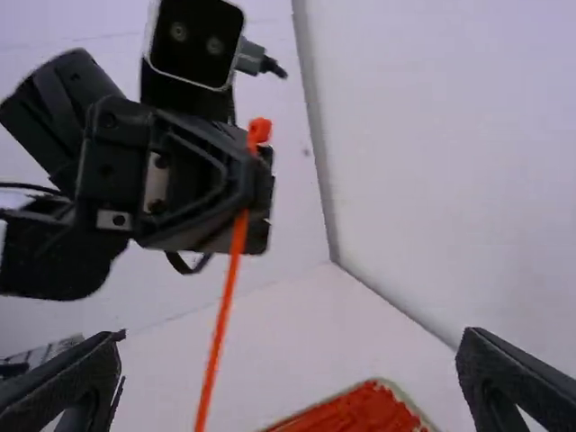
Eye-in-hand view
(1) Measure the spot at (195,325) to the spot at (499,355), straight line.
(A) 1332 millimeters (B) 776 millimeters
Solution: B
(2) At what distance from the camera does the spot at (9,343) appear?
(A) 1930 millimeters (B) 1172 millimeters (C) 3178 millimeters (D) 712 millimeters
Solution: D
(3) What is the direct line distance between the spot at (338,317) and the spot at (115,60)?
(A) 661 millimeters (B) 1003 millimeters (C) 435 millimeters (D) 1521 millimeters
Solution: A
